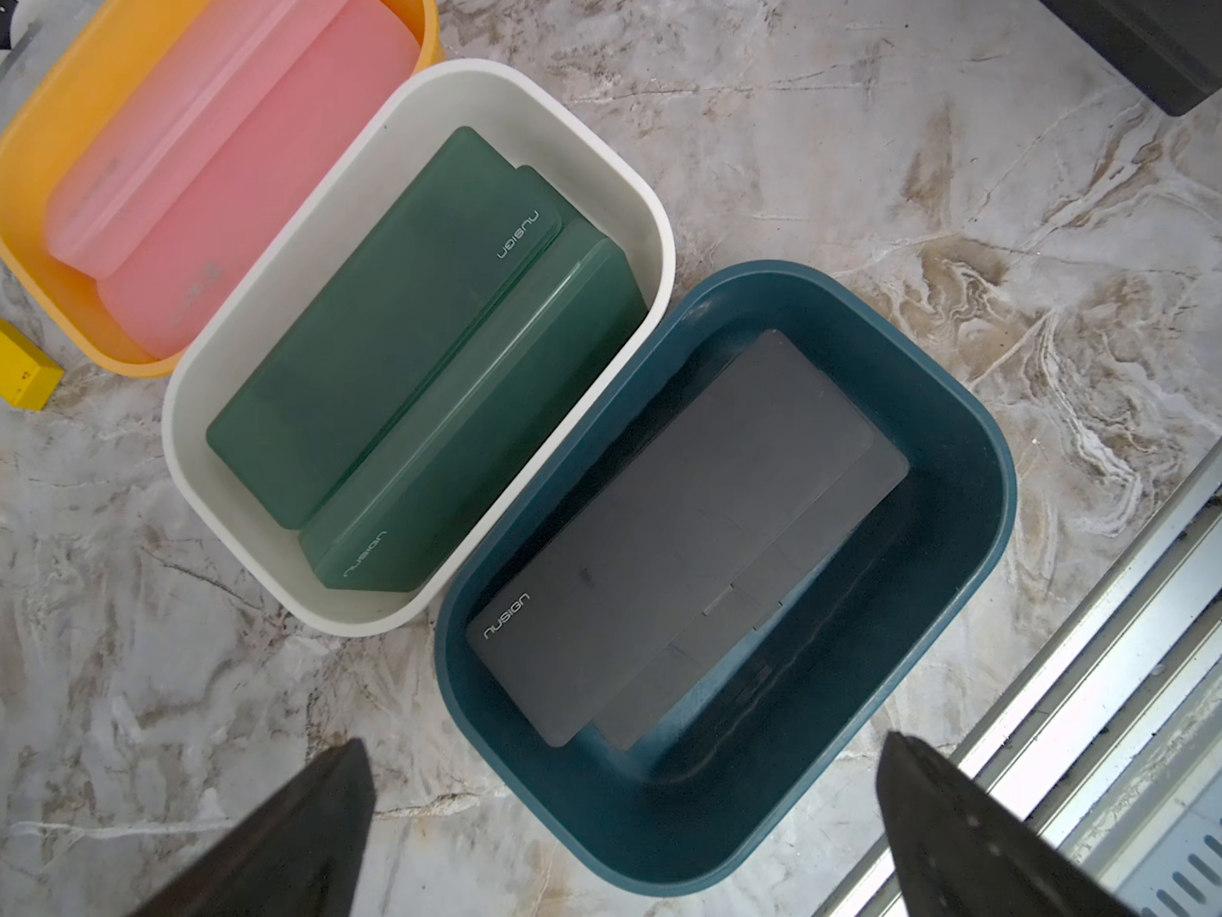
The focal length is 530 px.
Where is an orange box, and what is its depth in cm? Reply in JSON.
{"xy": [146, 16], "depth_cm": 28.1}
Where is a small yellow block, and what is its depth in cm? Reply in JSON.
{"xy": [1, 355], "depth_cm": 32.4}
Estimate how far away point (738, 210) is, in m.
0.30
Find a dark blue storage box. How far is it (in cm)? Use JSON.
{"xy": [662, 811], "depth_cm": 26.0}
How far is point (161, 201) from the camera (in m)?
0.27
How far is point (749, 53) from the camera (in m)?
0.30
